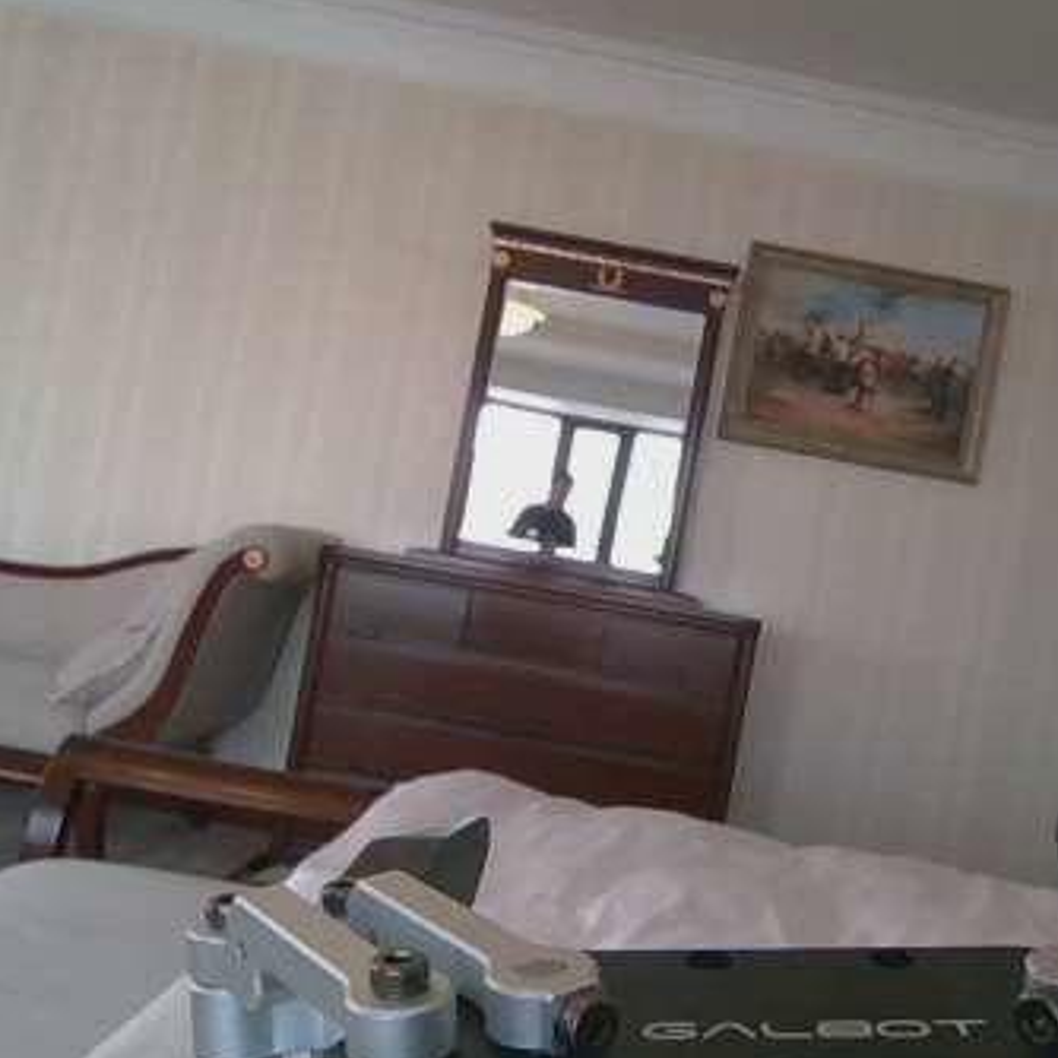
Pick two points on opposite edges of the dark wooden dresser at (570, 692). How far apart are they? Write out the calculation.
True size ≈ 108.2 cm
Edges: (308, 660), (739, 713)
Apparent size = √((739 - 308)² + (713 - 660)²) = 434 px
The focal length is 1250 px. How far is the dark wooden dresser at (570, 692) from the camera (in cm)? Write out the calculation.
Depth = focal length · true size / apparent size = 1250 · 108.2 / 434 = 311.6 cm
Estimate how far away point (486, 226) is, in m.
3.567
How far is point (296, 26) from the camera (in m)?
3.532
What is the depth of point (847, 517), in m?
3.630
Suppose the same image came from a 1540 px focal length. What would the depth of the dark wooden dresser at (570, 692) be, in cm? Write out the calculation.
Depth = focal length · true size / apparent size = 1540 · 108.2 / 434 = 383.9 cm
